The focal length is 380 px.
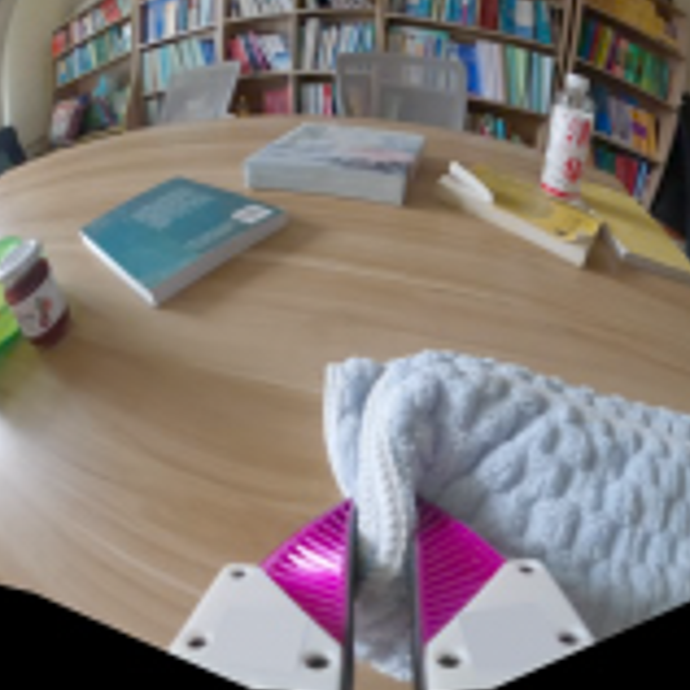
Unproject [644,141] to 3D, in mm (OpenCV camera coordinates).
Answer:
(1424, -1019, 1201)

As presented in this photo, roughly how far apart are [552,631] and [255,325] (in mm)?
271

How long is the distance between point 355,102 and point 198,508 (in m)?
1.262

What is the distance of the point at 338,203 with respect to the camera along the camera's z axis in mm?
441

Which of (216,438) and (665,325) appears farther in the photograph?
(665,325)

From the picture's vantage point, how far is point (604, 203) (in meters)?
0.490

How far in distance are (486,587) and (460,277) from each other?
0.295 metres

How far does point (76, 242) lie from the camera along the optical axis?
0.405m

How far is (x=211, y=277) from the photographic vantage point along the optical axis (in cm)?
33.5

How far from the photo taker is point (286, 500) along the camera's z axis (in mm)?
194

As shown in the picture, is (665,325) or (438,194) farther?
(438,194)

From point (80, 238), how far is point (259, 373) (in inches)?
15.17

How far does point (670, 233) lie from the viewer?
133.2 cm

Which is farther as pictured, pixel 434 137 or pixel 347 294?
pixel 434 137

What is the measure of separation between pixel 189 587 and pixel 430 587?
0.136 m

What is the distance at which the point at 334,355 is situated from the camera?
268 millimetres

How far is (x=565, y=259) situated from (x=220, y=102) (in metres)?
1.806

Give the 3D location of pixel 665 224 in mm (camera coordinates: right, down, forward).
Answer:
(1588, -629, 1320)

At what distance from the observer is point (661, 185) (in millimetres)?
1256

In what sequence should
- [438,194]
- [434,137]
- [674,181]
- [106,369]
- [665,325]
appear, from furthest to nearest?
[674,181]
[434,137]
[438,194]
[665,325]
[106,369]

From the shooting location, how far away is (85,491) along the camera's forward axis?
18.5 cm

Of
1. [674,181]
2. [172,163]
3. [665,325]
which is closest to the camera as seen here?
[665,325]

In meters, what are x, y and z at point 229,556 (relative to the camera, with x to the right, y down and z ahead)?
(-0.062, 0.108, 0.169)
